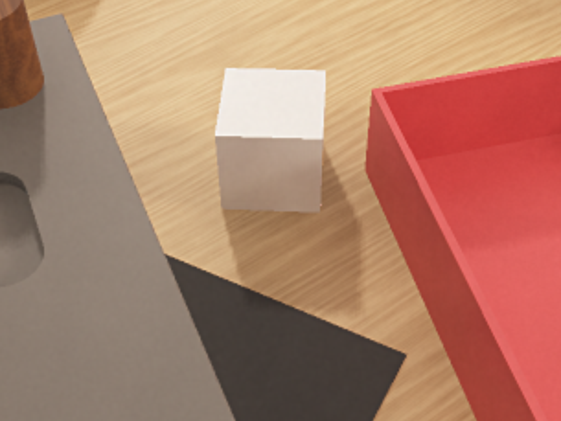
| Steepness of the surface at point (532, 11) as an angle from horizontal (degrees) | 0 |
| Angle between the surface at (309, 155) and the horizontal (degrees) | 90 |
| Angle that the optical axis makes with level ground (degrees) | 47 |
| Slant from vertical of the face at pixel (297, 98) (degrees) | 90 |
